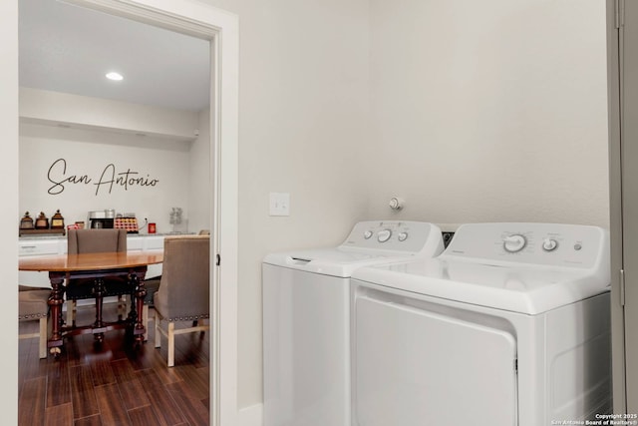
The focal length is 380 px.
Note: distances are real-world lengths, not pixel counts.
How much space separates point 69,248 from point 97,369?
59.8 inches

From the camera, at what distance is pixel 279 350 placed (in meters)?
1.65

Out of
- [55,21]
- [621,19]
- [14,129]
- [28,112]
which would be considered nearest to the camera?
[621,19]

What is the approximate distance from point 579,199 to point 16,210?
1.98m

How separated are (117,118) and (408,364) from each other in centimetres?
491

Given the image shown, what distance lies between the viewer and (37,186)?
4.54 metres

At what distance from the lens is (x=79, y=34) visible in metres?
3.00

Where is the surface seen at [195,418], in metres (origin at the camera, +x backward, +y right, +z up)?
(-2.01, -0.65, -1.09)

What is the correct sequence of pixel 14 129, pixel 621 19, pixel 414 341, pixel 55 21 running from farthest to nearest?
pixel 55 21
pixel 14 129
pixel 414 341
pixel 621 19

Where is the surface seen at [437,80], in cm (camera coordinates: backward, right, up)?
(-185, 58, 65)

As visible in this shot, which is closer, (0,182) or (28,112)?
(0,182)

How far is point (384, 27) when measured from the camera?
83.4 inches

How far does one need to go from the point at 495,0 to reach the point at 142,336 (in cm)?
341

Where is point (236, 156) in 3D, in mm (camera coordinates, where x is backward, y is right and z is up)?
(-1700, -369, 255)

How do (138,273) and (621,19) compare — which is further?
(138,273)

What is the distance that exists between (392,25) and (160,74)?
8.95ft

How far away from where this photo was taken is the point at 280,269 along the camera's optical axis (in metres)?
1.64

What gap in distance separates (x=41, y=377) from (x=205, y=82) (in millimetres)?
3040

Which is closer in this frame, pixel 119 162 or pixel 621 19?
pixel 621 19

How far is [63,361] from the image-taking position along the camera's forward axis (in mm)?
2793

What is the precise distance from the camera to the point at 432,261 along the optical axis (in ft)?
4.73

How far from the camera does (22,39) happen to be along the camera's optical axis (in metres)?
3.07

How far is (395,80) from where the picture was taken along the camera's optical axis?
205 centimetres
